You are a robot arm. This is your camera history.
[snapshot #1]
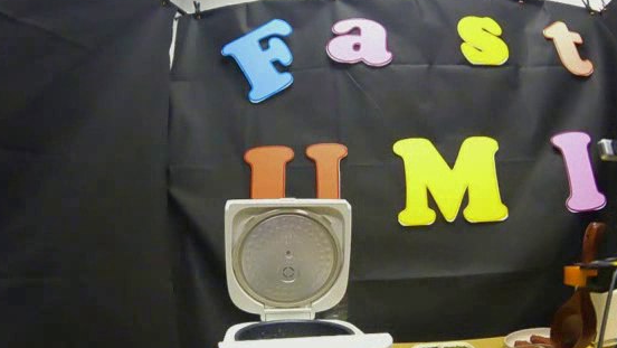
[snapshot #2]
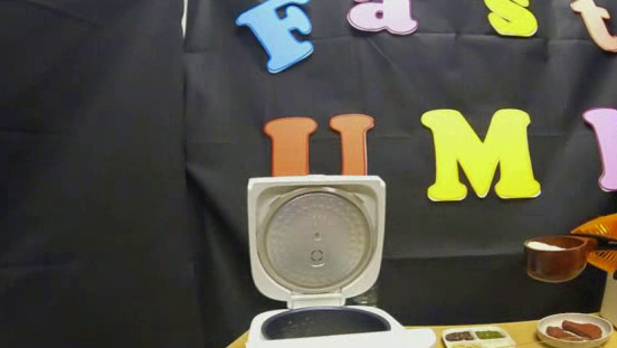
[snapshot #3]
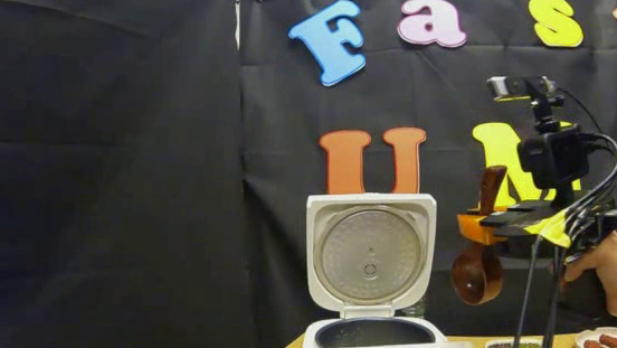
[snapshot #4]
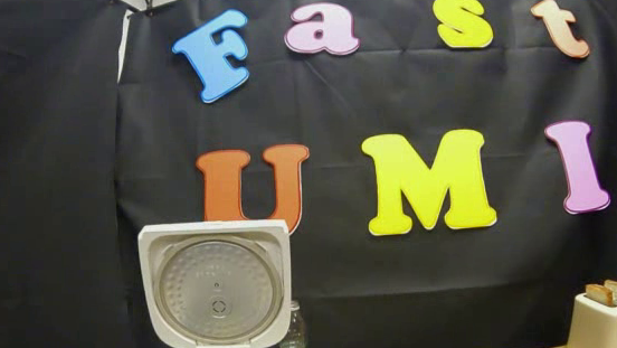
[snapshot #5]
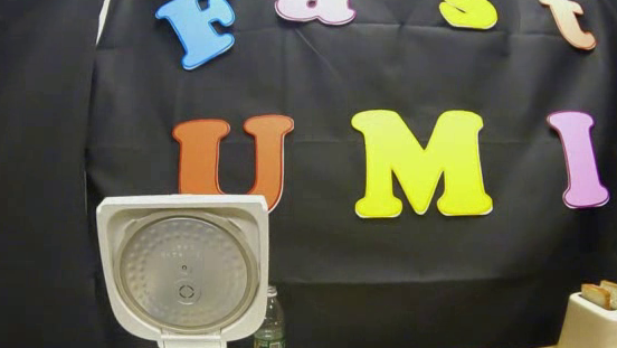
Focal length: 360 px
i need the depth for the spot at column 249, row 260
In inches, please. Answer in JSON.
{"result_in": 18.2}
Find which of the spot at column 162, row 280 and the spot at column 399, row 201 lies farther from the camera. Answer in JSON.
{"result": "spot at column 399, row 201"}
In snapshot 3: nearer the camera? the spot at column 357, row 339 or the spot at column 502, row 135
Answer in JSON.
{"result": "spot at column 357, row 339"}
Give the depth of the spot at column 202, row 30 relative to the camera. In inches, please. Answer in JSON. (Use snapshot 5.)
{"result_in": 38.5}
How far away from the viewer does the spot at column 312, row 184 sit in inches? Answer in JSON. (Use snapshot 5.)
{"result_in": 35.2}
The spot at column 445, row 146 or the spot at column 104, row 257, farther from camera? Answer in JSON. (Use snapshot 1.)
{"result": "spot at column 445, row 146"}
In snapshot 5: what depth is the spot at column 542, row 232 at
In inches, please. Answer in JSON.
{"result_in": 31.2}
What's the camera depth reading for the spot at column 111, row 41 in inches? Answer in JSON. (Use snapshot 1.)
{"result_in": 37.7}
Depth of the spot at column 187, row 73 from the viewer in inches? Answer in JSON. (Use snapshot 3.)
{"result_in": 40.8}
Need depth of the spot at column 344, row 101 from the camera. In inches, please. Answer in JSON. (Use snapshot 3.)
{"result_in": 45.4}
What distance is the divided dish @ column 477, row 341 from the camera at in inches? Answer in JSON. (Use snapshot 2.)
{"result_in": 25.6}
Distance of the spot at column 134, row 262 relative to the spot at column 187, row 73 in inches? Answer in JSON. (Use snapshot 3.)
{"result_in": 26.1}
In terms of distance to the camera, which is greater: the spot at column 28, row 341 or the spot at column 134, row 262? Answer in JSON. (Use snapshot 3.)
{"result": "spot at column 134, row 262"}
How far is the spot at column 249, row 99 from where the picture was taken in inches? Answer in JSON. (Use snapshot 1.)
{"result_in": 48.0}
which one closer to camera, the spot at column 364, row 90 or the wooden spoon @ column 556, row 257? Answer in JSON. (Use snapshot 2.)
{"result": "wooden spoon @ column 556, row 257"}
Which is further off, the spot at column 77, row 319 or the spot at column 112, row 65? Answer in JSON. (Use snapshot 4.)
{"result": "spot at column 112, row 65"}
